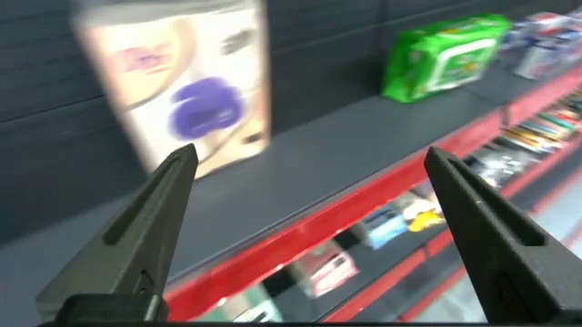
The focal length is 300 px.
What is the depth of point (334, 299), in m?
0.67
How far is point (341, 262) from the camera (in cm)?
69.0
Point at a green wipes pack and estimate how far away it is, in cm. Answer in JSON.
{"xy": [443, 54], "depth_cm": 44.1}
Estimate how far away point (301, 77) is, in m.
0.58
